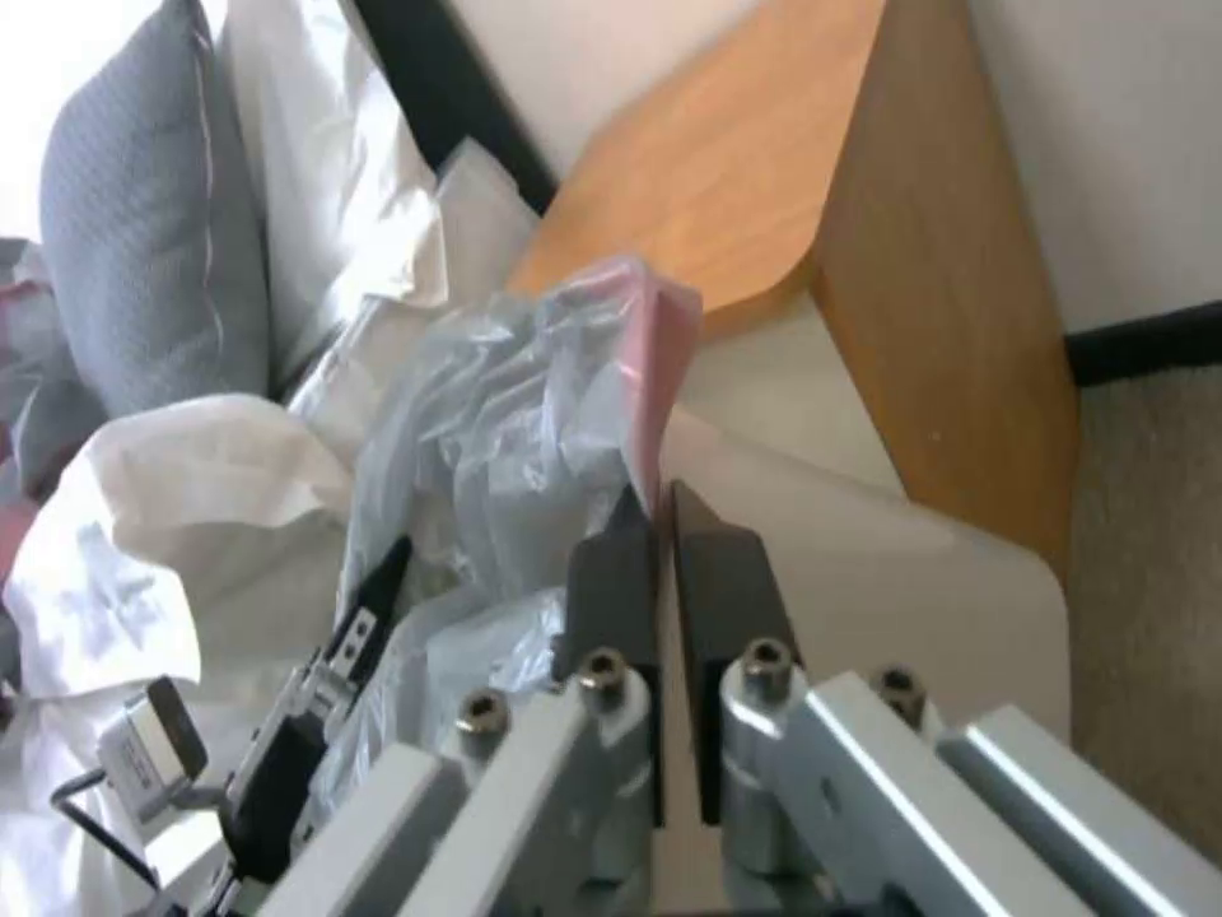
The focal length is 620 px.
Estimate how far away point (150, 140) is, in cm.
60.3
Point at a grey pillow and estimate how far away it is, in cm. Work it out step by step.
Position in the image: (150, 224)
Opposite edges: (42, 222), (251, 191)
Span in pixels = √((251 − 42)² + (222 − 191)²) = 211 px
Real span ≈ 21.8 cm
Distance from the camera = focal length × real span / span in pixels = 620 × 21.8 / 211 = 64.1 cm
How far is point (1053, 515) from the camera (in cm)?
58.1
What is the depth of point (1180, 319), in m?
0.600
